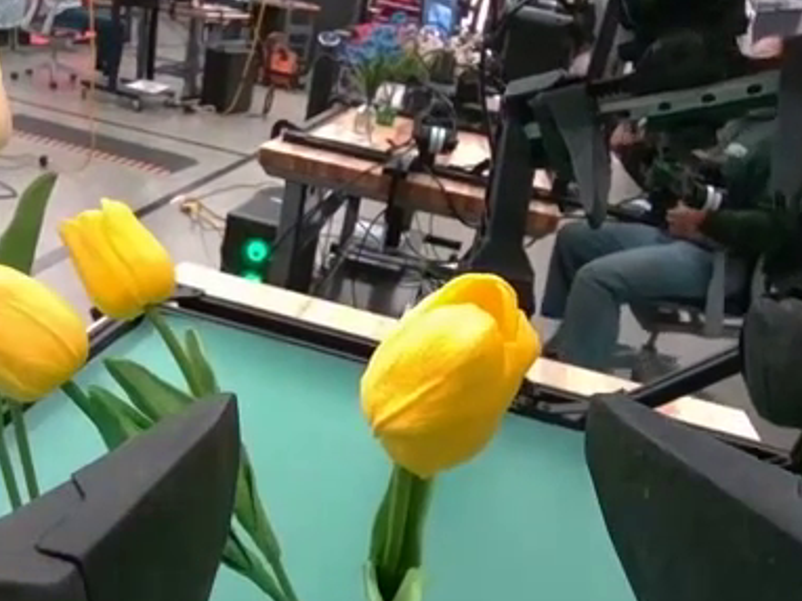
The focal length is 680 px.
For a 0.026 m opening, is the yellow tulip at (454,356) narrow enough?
No.
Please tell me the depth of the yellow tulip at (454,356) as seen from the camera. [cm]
13.9
